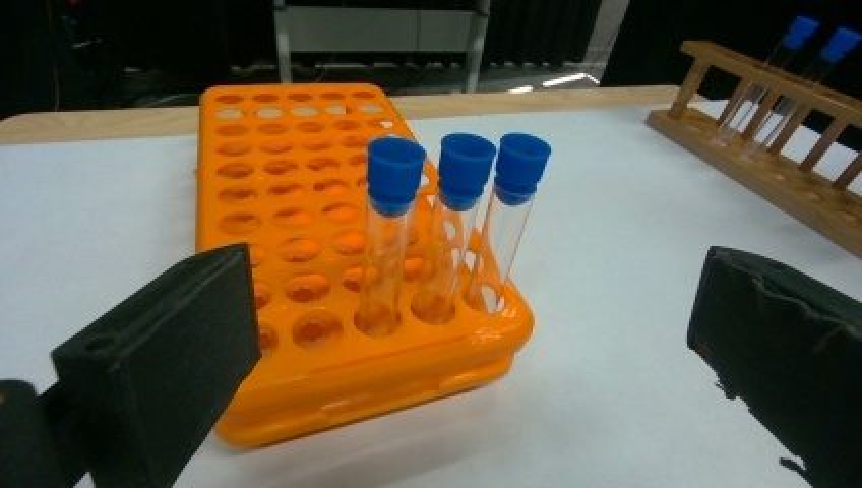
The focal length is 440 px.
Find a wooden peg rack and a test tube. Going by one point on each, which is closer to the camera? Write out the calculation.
Wooden peg rack: pixel (816, 198), depth ≈ 36.2 cm
Test tube: pixel (525, 151), depth ≈ 13.8 cm
Comparison: 13.8 < 36.2
Closer to the camera: test tube
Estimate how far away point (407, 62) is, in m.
2.210
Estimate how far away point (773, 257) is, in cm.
31.5
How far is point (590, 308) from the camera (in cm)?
25.3
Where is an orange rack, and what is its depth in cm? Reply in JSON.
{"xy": [289, 135], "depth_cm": 26.3}
